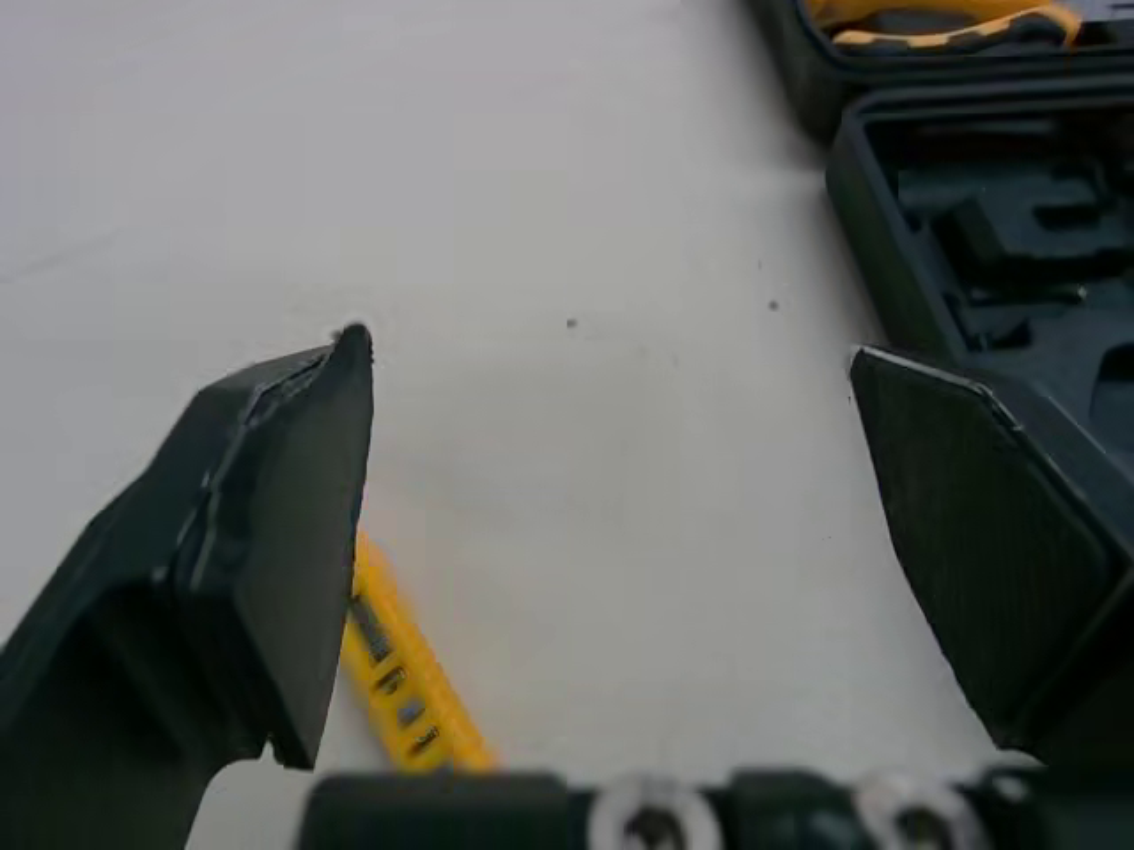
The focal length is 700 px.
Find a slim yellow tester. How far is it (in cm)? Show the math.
Location: (399, 663)
Edge pixels: (357, 688), (429, 647)
Apparent size = √((429 - 357)² + (688 - 647)²) = 83 px
Real size ≈ 1.9 cm
Depth = focal length × real size / apparent size = 700 × 1.9 / 83 = 16.0 cm
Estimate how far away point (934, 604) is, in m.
0.078
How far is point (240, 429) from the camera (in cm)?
6.4
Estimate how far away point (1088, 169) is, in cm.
23.0
